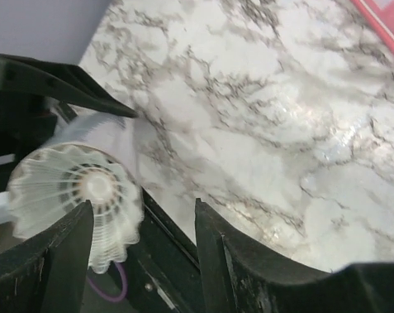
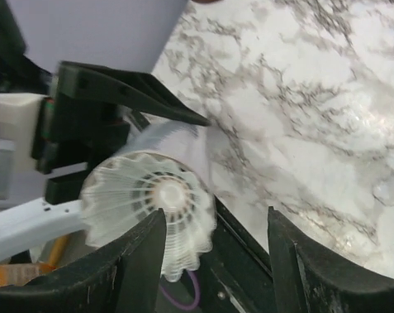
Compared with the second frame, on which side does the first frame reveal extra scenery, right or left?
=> right
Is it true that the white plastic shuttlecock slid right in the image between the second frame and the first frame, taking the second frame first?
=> no
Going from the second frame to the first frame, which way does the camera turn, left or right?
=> right
